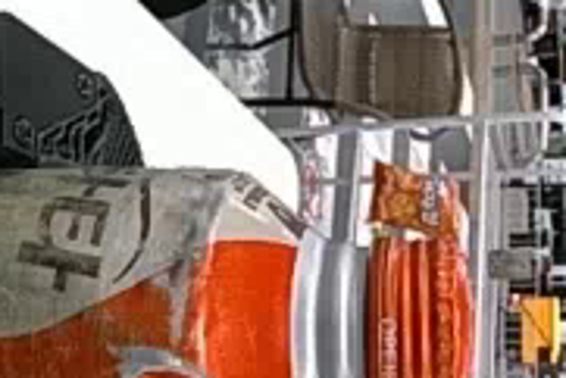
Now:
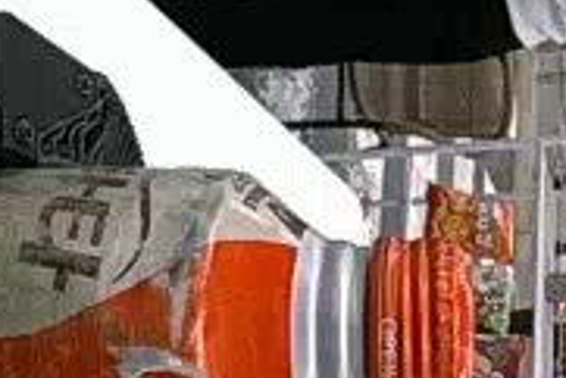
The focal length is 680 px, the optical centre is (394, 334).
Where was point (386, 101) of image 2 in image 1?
[336, 82]
